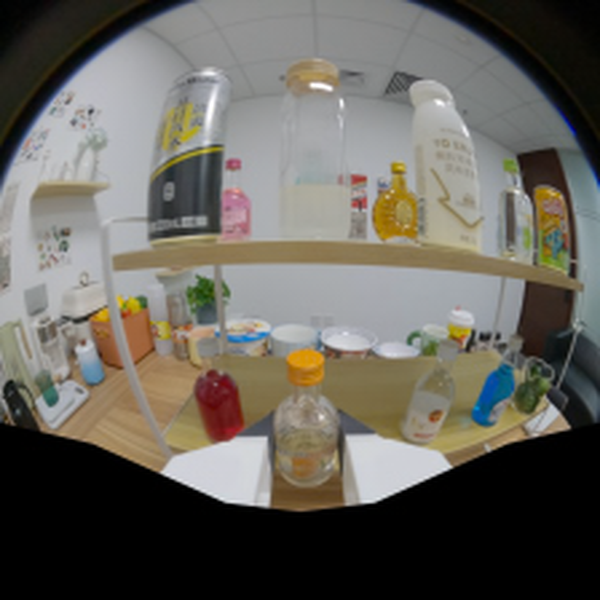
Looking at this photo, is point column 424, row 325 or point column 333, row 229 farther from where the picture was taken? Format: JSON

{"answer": "point column 424, row 325"}

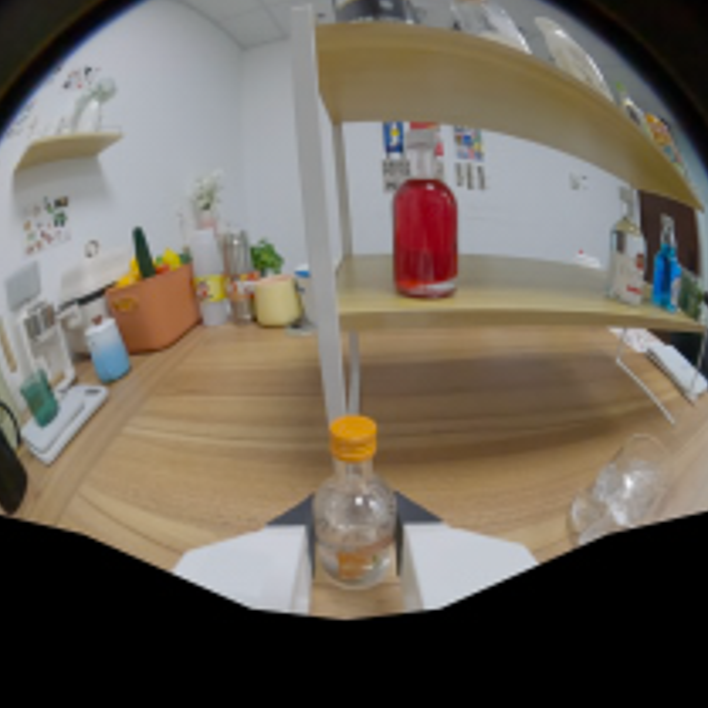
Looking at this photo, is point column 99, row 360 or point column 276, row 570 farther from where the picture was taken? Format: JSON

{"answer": "point column 99, row 360"}

